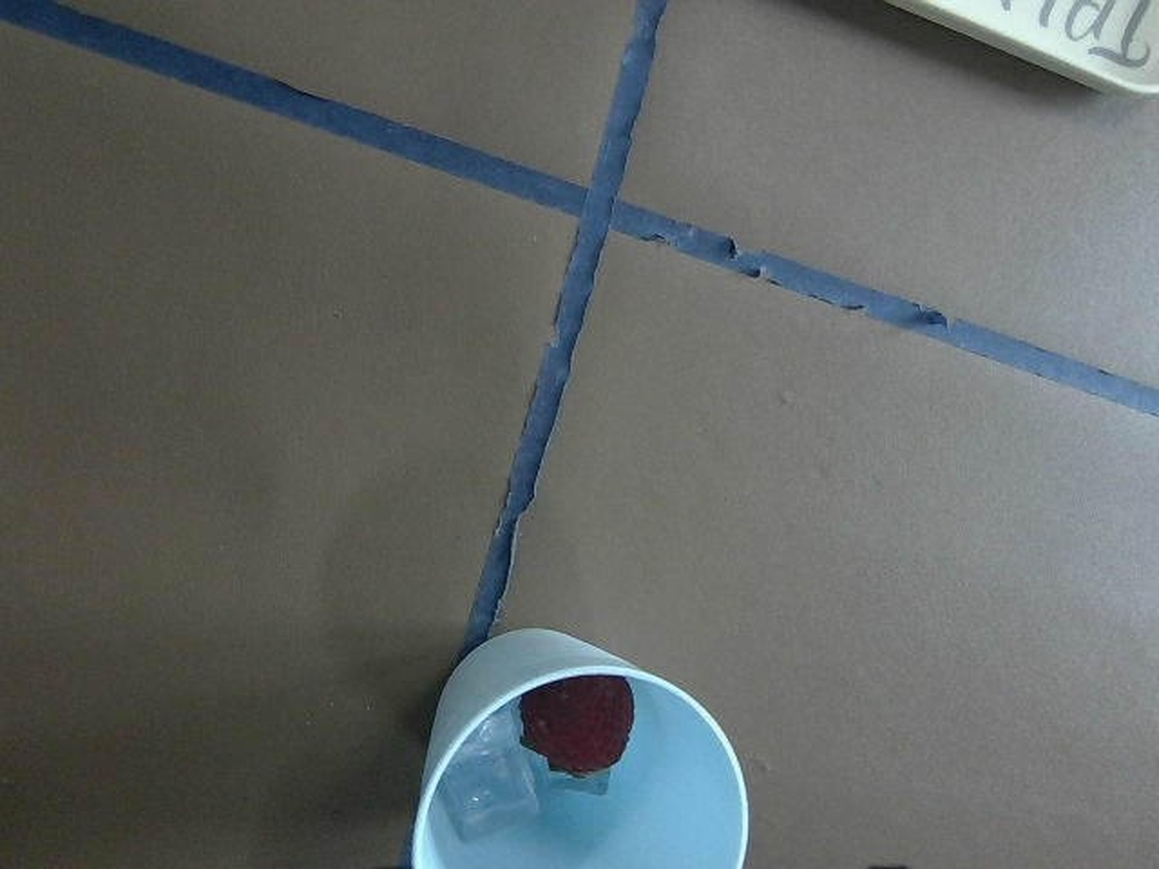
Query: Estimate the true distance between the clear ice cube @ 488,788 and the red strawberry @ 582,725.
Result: 0.040 m
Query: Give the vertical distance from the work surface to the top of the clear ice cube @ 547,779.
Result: 0.018 m
